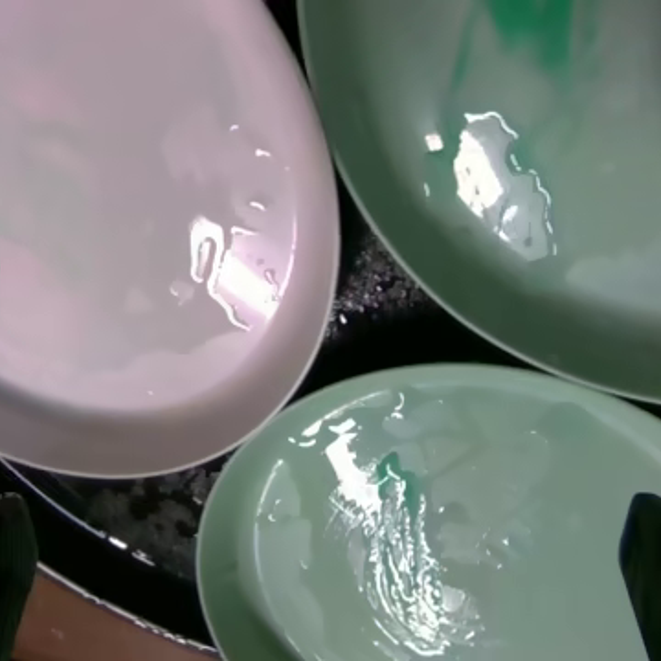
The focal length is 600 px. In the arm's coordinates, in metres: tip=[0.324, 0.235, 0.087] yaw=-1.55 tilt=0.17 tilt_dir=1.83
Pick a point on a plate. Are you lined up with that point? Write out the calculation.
Plate: at (415, 516)
Spot straight below the gripper: (372, 303)
Offset right in the picture ≈ 0.018 m
Offset up in the picture ≈ -0.074 m
Picture right, in the arm's axes = (cos(yaw), sin(yaw)) = (cos(-1.55), sin(-1.55)) = (0.021, -1.000)
Picture up, in the arm's axes = (-sin(yaw), cos(yaw)) = (1.000, 0.021)
Move = offset right × picture right + offset up × picture up = 0.018 × (0.021, -1.000) + (-0.074) × (1.000, 0.021) = (-0.074, -0.020) m
Target = tip + move = (0.324, 0.235) + (-0.074, -0.020) = (0.250, 0.215) m
Distance to move = √((-0.074)² + (-0.020)²) = 0.077 m
Lined up (within 0.02 m)? 0.077 ≥ 0.02, so no
